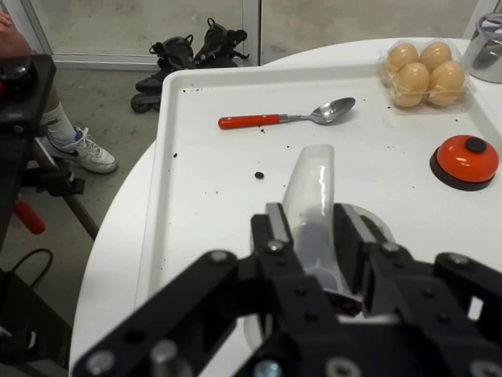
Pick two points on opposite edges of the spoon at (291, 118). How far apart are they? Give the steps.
Real span ≈ 17.3 cm
Edges: (227, 129), (350, 109)
Apparent span = sqrt((350 - 227)^2 + (129 - 109)^2) = 125 px
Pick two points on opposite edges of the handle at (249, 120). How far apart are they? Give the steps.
Real span ≈ 8.6 cm
Edges: (218, 124), (279, 117)
Apparent span = sqrt((279 - 218)^2 + (124 - 117)^2) = 61 px
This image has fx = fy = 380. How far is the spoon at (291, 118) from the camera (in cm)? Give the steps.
Distance from the camera = focal length * real span / apparent span = 380 * 17.3 / 125 = 52.6 cm
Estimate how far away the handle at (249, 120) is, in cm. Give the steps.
Distance from the camera = focal length * real span / apparent span = 380 * 8.6 / 61 = 53.6 cm
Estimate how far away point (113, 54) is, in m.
2.03
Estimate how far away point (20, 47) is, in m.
1.00
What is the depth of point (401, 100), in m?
0.54
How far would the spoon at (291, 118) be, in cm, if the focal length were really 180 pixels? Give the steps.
Distance from the camera = focal length * real span / apparent span = 180 * 17.3 / 125 = 24.9 cm
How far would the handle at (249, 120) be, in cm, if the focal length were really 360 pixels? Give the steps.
Distance from the camera = focal length * real span / apparent span = 360 * 8.6 / 61 = 50.8 cm
